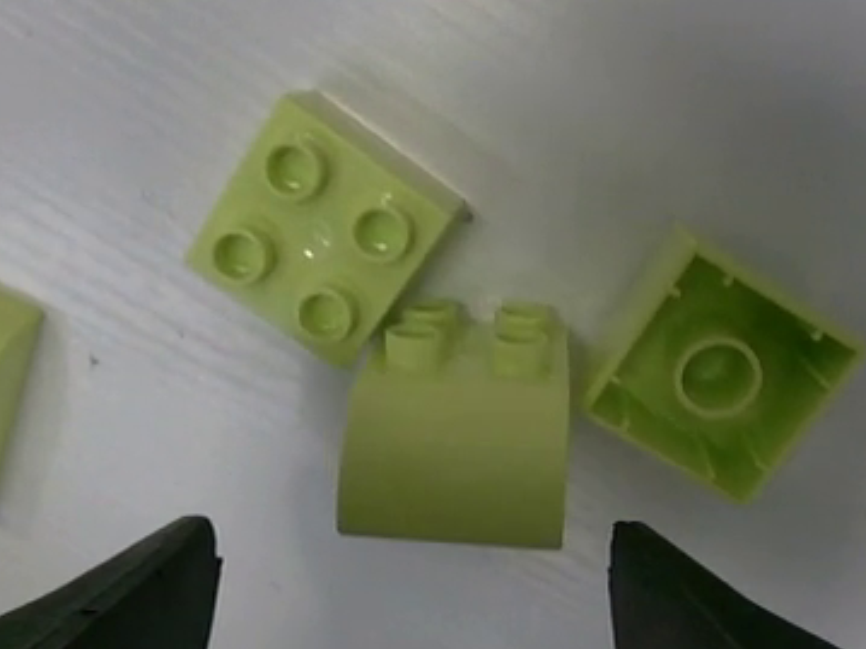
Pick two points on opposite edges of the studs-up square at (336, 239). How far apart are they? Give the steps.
Actual size: about 3.1 cm
Edges: (240, 167), (404, 290)
Apparent size = sqrt((404 - 240)^2 + (290 - 167)^2) = 205 px
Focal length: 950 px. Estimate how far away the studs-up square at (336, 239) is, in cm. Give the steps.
Distance = focal length * actual size / apparent size = 950 * 3.1 / 205 = 14.4 cm
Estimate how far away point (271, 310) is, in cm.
15.2
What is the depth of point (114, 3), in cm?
15.4
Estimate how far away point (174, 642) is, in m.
0.13
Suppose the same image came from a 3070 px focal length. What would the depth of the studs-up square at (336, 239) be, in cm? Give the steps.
Distance = focal length * actual size / apparent size = 3070 * 3.1 / 205 = 46.4 cm
